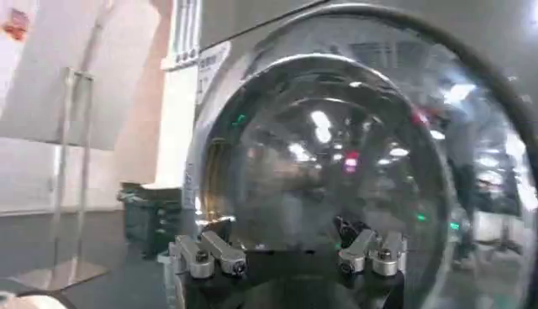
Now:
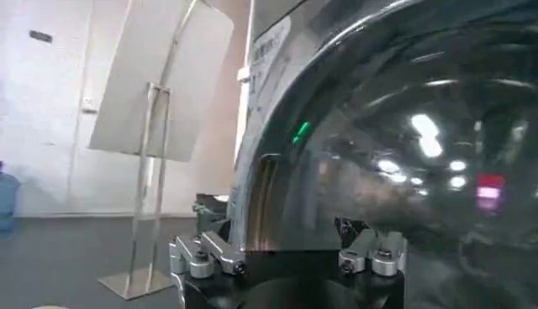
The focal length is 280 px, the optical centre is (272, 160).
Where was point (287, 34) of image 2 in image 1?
[229, 55]
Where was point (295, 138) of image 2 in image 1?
[236, 130]
